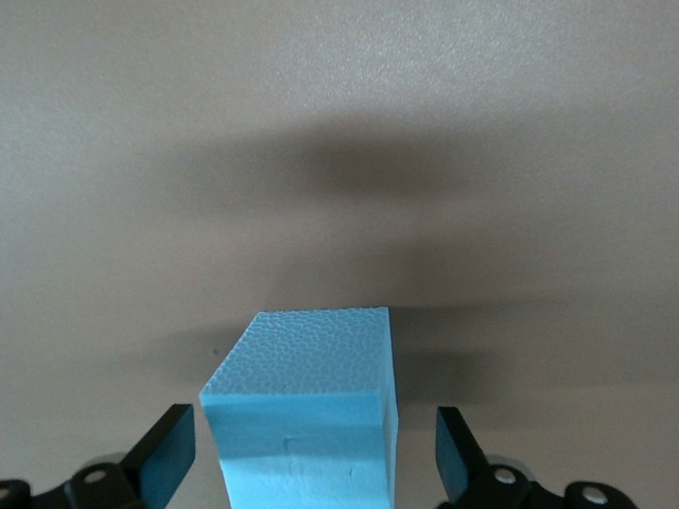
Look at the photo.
Measure how far the surface at column 80, row 360 and the blue block near column 302, row 407 are from each other.
(1) 0.098 m (2) 0.228 m (3) 0.347 m (4) 0.149 m
4
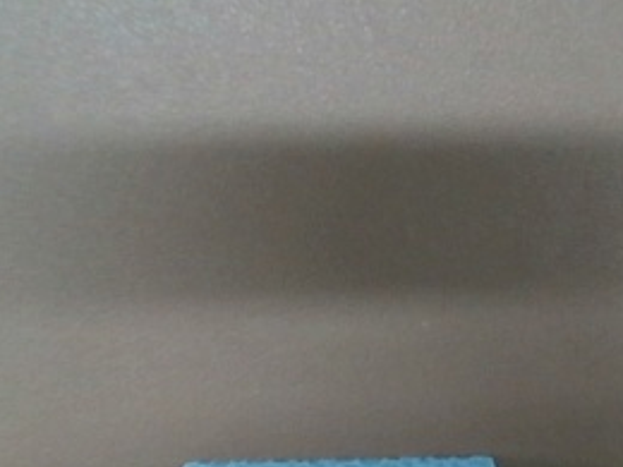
Measure how far the surface at column 192, row 374 and the surface at column 530, row 223 are from each other.
(1) 0.127 m (2) 0.236 m (3) 0.068 m
3
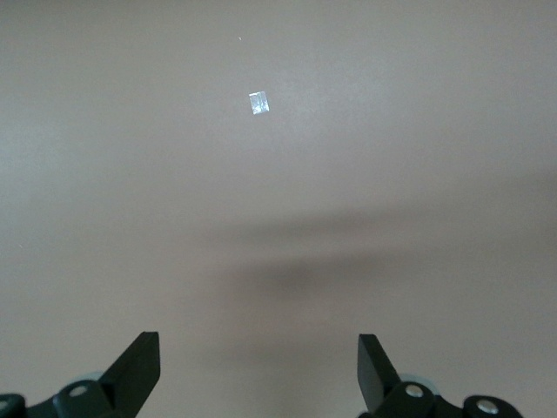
Measure how far the small pale fleck near column 258, row 104 and the surface at column 408, row 299 are from each other.
(1) 0.740 m (2) 0.380 m (3) 0.195 m (4) 0.100 m
2
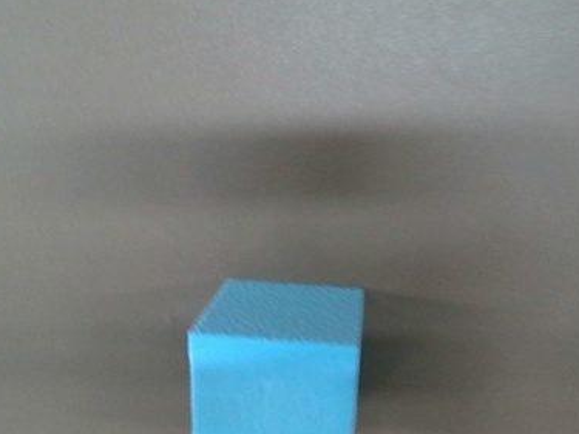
Measure how far the surface at column 139, row 374 and the block near column 277, row 386 are from each other.
(1) 0.068 m (2) 0.110 m
2
